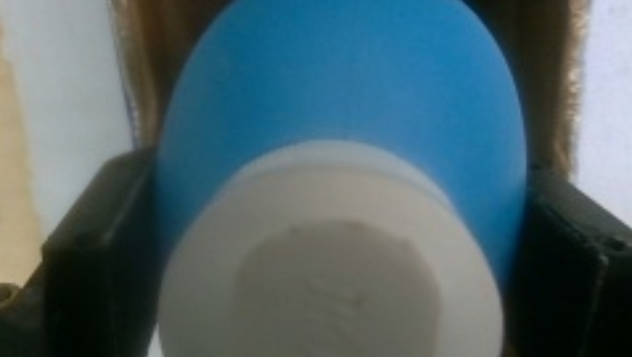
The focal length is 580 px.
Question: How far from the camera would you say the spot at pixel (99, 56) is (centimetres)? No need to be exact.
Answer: 29 cm

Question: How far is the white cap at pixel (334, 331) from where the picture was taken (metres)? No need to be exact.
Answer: 0.06 m

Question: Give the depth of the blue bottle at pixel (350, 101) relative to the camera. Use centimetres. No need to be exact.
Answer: 8 cm

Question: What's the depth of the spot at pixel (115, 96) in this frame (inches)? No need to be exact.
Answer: 12 in

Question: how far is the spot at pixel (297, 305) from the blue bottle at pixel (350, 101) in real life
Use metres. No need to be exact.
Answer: 0.03 m

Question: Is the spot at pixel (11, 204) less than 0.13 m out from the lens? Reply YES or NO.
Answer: NO

